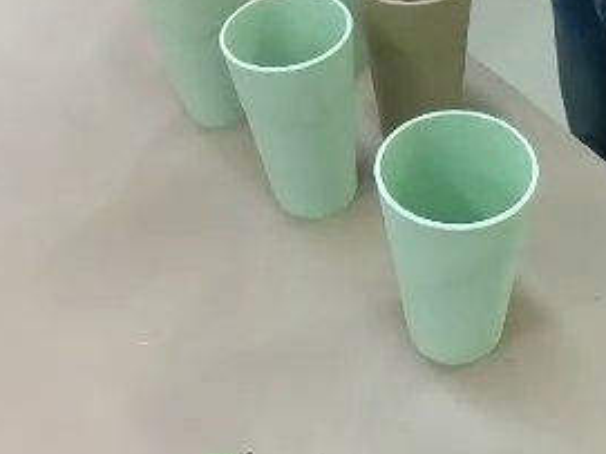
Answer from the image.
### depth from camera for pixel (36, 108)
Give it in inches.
Approximately 30.3 inches.

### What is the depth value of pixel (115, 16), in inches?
Approximately 33.3 inches.

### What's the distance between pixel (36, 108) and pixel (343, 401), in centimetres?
Approximately 44.7 centimetres.

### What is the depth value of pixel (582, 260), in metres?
Approximately 0.567 metres.

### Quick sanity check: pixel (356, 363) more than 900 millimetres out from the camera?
No.

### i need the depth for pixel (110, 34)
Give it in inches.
Approximately 32.5 inches.

